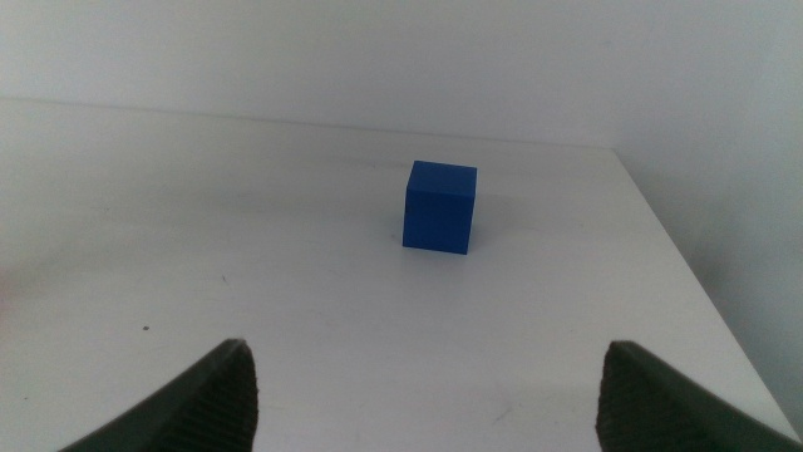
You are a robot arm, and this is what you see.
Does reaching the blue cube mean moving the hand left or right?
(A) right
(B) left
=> (A) right
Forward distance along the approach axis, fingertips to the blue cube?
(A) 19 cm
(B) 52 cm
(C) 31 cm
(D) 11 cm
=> (C) 31 cm
